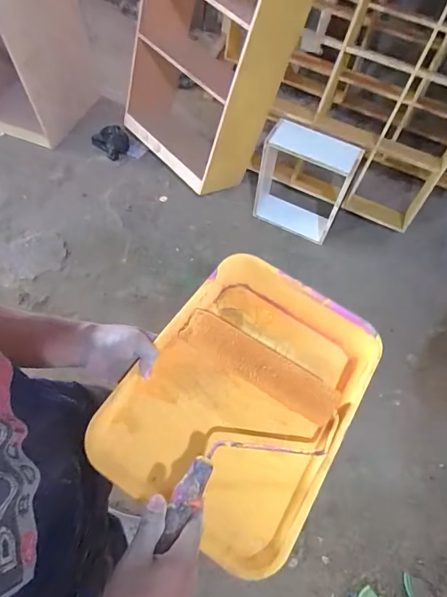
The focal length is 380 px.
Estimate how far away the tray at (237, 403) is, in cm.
55.0
